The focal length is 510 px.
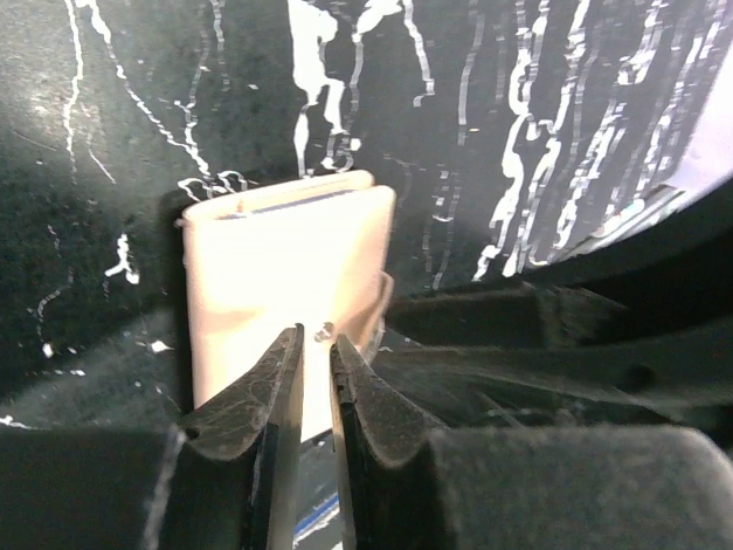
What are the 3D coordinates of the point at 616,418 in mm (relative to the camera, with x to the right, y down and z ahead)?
(68, 39, 144)

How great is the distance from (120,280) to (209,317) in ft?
0.095

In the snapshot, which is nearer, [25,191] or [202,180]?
[25,191]

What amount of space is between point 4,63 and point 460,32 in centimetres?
16.1

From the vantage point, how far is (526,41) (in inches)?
9.49

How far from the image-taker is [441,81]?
20.7 centimetres

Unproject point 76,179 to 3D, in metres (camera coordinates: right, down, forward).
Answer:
(-0.071, -0.023, 0.117)

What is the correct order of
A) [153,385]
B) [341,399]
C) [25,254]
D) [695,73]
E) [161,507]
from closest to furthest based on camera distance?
[161,507] < [341,399] < [25,254] < [153,385] < [695,73]

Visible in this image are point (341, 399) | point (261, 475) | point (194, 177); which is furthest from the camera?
point (194, 177)

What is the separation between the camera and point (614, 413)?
0.472 feet

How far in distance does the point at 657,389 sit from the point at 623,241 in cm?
5.4

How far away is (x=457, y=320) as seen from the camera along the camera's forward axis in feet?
0.600

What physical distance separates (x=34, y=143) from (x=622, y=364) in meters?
0.151

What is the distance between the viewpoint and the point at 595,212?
0.437 meters

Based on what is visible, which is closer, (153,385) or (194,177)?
(194,177)

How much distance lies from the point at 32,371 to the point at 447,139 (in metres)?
0.182

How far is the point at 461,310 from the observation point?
7.09 inches

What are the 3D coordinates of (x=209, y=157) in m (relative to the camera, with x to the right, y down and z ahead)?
(-0.045, -0.034, 0.143)

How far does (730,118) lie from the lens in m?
0.561

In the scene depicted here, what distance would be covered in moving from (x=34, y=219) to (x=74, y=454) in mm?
106

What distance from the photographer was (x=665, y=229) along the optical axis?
155 millimetres

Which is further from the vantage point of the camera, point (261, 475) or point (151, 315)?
point (151, 315)

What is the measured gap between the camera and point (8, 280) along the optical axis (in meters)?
0.115
